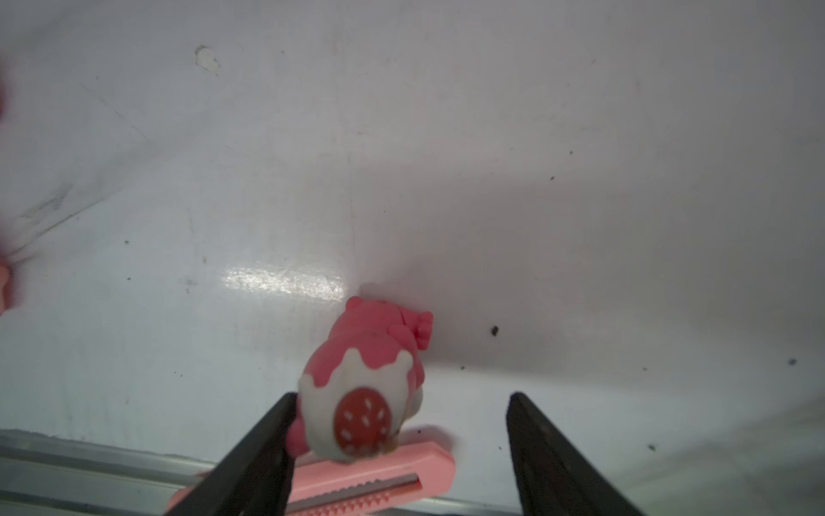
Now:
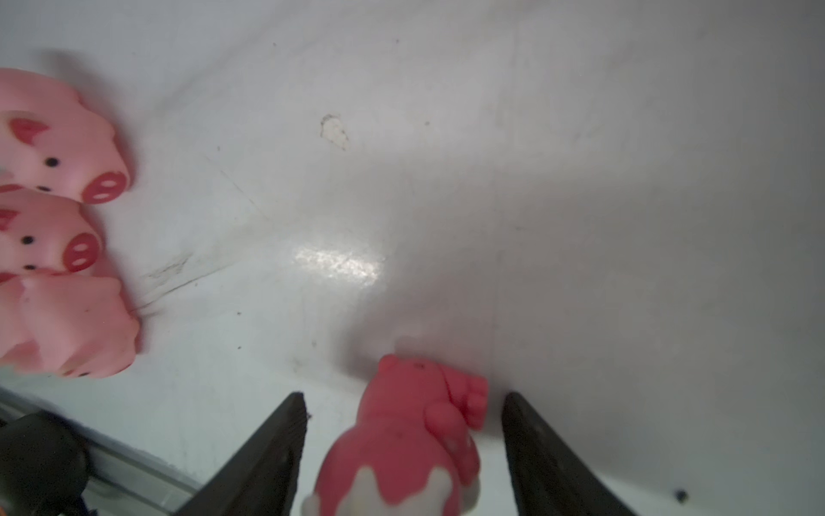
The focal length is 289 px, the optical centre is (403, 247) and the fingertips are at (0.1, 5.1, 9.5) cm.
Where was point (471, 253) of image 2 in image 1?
[328, 158]
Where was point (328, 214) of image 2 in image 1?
[209, 134]
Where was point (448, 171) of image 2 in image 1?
[303, 91]
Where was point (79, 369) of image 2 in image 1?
out of view
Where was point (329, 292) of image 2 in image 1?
[216, 209]
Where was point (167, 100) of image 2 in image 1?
[40, 31]
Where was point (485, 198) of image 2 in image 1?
[333, 111]
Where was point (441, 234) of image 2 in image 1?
[304, 144]
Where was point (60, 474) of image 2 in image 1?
out of view
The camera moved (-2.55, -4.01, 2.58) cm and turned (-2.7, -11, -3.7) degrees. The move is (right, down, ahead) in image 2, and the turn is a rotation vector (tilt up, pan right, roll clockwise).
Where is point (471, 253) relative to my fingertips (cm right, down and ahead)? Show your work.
Match in image 1: (328, 158)
Lens distortion: small
Without the rotation = (328, 158) rotated by (2.7, 11, 3.7) degrees = (391, 143)
Disparity in y = 143 - 253 = -110 px
Pixels from centre = 143 - 247 = -104 px
Depth = (focal length * move down - pixels from centre * move ahead) / disparity = (289 * (-4.01) - (-104) * 2.58) / (-110) = (-1158.89 - (-268.32)) / (-110) = -890.57 / (-110) = 8.1 cm
Right of the camera = (x - centre x) * depth / focal length = (471 - 403) * 8.1 / 289 = 1.9 cm
Down from the camera = (y - centre y) * depth / focal length = (253 - 247) * 8.1 / 289 = 0.2 cm
Offset = (right, down, depth) - fingertips = (1.9, 0.2, 8.1) - (0.1, 5.1, 9.5) = (1.8, -4.9, -1.4) cm
If I closed now, would that point be between the fingertips? no
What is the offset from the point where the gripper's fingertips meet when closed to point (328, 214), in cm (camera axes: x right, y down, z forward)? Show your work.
Match in image 1: (209, 134)
Lens distortion: small, but non-square pixels can throw off triangulation
Estimated depth ≈ 9.6 cm
Right of the camera = (x - centre x) * depth / focal length = (328 - 403) * 9.6 / 289 = -2.5 cm
Down from the camera = (y - centre y) * depth / focal length = (214 - 247) * 9.6 / 289 = -1.1 cm
Offset = (right, down, depth) - fingertips = (-2.5, -1.1, 9.6) - (0.1, 5.1, 9.5) = (-2.6, -6.2, 0.1) cm
If I closed now, would that point be between the fingertips? no
